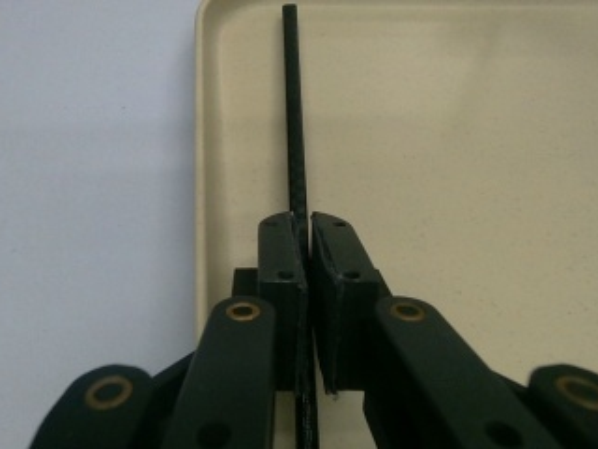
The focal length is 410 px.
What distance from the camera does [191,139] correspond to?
0.141m

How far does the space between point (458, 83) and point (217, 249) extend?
120mm

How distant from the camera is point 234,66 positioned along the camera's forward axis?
15.7 centimetres

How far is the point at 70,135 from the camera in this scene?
0.440ft

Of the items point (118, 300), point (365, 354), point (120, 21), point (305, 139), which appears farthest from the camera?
point (120, 21)

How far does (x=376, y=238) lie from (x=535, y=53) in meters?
0.124

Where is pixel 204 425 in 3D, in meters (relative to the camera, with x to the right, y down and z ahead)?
(-0.011, 0.024, 0.047)

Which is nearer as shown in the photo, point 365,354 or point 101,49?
point 365,354

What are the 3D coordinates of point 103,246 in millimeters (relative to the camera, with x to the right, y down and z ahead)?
(-58, 6, 116)

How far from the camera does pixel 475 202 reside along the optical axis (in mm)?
140

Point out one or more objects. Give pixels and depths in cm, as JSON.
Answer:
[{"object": "chopstick", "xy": [294, 113], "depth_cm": 14.6}, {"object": "tray", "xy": [471, 141], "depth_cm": 15.3}]

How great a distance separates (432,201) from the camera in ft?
0.451

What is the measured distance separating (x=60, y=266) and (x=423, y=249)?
108 millimetres

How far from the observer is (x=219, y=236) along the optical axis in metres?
0.119

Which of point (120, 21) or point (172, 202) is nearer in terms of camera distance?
point (172, 202)

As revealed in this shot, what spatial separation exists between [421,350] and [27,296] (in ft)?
0.337

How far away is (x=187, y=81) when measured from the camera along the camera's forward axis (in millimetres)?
154

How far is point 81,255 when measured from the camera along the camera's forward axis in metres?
0.113
